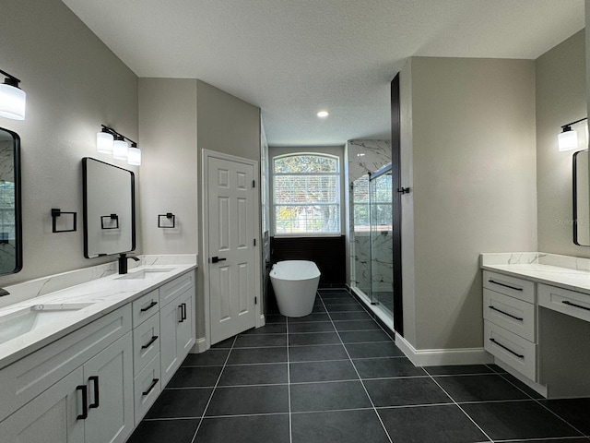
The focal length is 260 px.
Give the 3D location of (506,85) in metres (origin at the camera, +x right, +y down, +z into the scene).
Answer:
(1.88, -1.21, 2.28)

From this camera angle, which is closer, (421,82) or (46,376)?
(46,376)

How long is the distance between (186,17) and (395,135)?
6.65ft

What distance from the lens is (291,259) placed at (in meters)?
4.79

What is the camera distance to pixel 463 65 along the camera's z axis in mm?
2264

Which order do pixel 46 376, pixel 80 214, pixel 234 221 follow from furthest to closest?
pixel 234 221, pixel 80 214, pixel 46 376

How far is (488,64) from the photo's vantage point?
7.47 ft

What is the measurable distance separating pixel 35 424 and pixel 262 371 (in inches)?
61.5

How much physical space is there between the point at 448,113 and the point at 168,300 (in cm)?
276

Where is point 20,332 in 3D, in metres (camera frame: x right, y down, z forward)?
(-1.25, 0.51, 1.17)

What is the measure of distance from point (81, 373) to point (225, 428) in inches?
37.4

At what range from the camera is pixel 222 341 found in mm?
2727

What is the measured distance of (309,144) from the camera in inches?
189

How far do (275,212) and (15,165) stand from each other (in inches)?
147

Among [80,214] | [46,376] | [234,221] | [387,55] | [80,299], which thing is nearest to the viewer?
[46,376]

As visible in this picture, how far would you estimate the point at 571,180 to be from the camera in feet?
6.62

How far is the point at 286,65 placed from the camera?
2.36 m

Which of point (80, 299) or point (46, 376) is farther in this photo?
point (80, 299)

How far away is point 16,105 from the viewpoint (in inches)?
47.9

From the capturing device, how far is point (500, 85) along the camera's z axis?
2.28 m

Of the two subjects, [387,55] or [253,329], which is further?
[253,329]

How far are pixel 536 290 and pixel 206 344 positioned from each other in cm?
279

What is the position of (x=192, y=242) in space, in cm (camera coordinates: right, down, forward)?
(-102, 21, 254)
